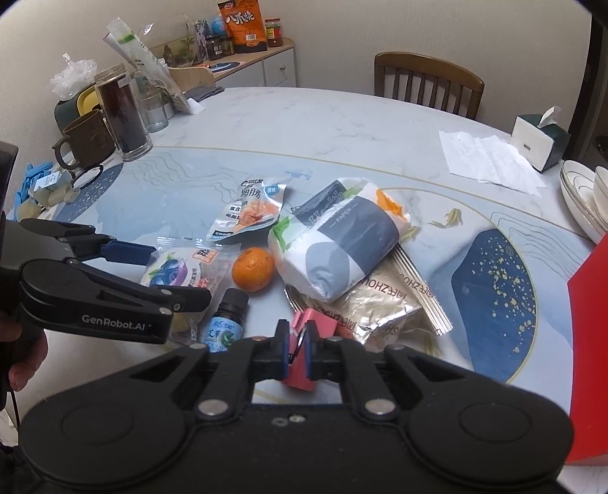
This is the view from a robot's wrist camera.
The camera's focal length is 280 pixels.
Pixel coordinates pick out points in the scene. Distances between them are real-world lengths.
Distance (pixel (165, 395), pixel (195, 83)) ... 81.5cm.
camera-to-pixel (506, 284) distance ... 22.0cm.
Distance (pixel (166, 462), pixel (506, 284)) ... 29.2cm.
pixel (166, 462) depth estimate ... 3.7cm.
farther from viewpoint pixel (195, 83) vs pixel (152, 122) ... Pixel (195, 83).
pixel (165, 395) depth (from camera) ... 5.6cm.
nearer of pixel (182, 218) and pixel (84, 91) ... Pixel (182, 218).
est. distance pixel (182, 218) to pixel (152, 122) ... 34.0cm.
